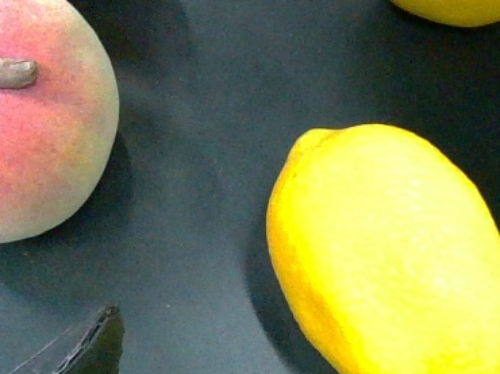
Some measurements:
lateral offset of the lemon at column 388, row 257 from the gripper fingers? 1.3 centimetres right
how far is the lemon at column 388, row 257 in front of gripper along the direction its pointing around 3.5 centimetres
